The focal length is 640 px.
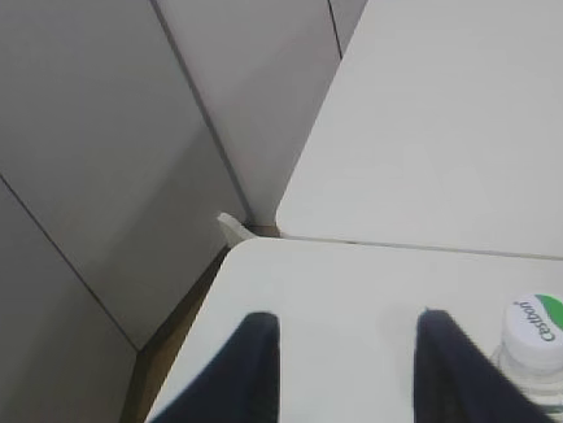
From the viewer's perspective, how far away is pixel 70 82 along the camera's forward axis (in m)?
1.088

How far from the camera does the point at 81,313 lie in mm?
1193

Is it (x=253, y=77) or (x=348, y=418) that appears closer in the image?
(x=348, y=418)

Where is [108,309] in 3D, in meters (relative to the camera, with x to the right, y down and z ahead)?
(-0.331, 0.187, 1.273)

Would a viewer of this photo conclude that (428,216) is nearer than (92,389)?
Yes

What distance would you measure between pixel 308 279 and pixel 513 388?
1.517ft

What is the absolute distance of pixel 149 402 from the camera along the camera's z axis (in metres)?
1.313

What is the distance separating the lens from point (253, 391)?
0.092 meters

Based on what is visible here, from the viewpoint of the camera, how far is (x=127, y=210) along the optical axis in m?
1.257

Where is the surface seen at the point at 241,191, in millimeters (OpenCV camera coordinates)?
(-95, -49, 1551)

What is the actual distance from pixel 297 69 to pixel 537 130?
0.678m

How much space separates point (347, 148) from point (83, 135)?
0.628 m

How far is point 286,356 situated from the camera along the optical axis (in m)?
0.503

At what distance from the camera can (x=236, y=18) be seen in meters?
1.174

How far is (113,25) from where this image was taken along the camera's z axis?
113.3 centimetres

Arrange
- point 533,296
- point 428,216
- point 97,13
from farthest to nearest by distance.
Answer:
point 97,13 > point 428,216 > point 533,296

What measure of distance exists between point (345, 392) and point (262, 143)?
3.224 ft

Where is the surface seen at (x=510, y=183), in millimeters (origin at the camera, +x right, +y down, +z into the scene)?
(209, -25, 567)

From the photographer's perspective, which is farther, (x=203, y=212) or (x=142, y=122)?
(x=203, y=212)

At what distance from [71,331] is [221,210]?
45.3 centimetres

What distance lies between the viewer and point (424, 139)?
638 mm

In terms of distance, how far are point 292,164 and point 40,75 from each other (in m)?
0.565

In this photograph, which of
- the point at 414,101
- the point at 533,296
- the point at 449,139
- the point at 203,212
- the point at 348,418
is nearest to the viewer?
the point at 533,296
